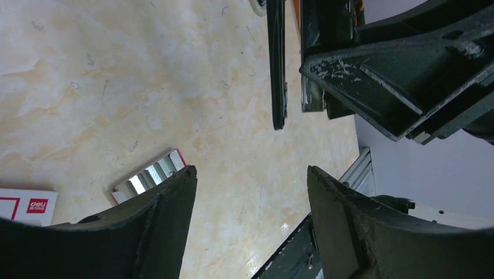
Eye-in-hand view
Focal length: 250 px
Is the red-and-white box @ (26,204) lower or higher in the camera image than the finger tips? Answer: lower
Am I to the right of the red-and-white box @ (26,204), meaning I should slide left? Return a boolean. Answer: true
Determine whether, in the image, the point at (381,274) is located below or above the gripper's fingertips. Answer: below
